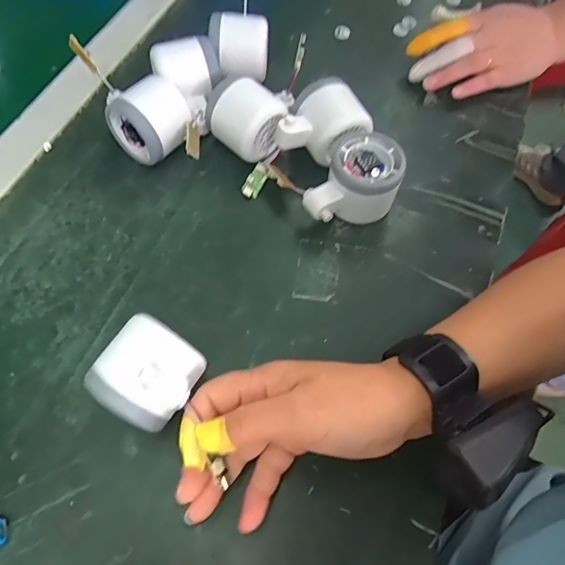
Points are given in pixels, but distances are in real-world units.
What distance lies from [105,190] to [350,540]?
13.03 inches

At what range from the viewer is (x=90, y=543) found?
0.281m

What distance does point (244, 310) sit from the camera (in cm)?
35.5

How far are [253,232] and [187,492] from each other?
0.210m

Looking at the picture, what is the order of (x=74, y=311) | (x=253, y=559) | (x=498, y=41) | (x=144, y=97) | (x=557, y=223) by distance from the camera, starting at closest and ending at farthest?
(x=253, y=559) < (x=74, y=311) < (x=144, y=97) < (x=498, y=41) < (x=557, y=223)

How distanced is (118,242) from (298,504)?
9.60 inches

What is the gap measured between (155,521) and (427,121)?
0.413m

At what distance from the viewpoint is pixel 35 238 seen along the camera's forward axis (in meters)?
0.372

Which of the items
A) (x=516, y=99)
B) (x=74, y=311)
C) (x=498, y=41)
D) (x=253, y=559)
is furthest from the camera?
(x=498, y=41)

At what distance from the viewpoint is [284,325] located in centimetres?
34.8

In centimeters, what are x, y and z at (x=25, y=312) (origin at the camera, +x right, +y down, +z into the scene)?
(-19.3, 2.3, 34.4)

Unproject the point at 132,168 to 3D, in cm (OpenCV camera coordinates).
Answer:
(-13.5, -10.3, 41.2)

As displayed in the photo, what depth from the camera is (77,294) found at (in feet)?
1.160

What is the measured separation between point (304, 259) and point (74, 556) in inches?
10.08

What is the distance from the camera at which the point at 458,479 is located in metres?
0.233

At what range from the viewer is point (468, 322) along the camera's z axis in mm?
296

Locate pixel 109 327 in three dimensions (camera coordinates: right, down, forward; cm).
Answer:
(-13.0, 3.4, 34.4)

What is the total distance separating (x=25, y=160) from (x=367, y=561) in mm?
418

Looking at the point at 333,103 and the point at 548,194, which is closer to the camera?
the point at 333,103

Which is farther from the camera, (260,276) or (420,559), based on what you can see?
(260,276)

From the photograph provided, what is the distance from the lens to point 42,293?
35.1 centimetres

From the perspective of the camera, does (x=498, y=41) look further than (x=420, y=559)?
Yes

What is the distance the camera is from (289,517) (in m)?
0.289
